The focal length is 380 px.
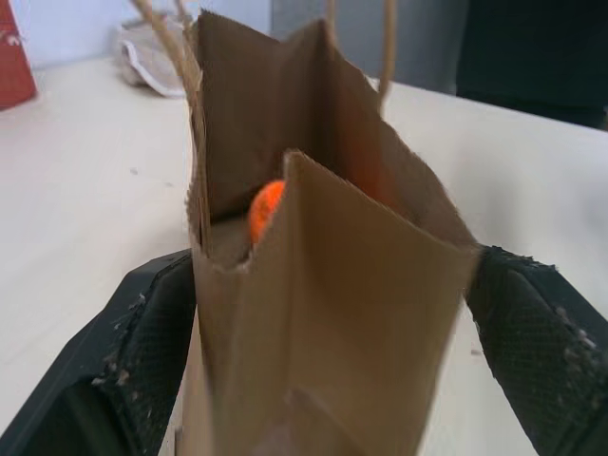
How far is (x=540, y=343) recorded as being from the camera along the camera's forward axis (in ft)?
0.218

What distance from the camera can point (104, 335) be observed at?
6.1cm

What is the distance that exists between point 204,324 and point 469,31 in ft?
3.209

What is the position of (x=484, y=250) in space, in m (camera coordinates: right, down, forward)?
(0.041, 0.004, 0.085)

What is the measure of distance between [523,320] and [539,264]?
1.3 cm

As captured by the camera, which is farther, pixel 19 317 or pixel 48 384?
pixel 19 317

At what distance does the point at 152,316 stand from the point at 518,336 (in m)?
0.069

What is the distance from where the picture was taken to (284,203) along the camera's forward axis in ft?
0.251

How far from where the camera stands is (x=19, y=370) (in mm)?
199

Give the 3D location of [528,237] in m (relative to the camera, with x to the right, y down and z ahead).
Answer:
(0.201, 0.005, 0.335)

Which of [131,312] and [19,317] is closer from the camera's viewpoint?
[131,312]

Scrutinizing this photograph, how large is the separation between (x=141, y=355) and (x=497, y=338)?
70 millimetres

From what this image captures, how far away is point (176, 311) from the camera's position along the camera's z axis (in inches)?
3.01

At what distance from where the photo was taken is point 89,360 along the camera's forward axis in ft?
0.188

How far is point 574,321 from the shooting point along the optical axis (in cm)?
6.1

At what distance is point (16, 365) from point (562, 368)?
0.245 metres

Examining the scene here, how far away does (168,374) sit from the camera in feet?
0.238

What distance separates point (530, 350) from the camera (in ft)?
0.227

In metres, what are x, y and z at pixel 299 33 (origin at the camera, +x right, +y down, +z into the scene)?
(-0.002, -0.105, 0.199)
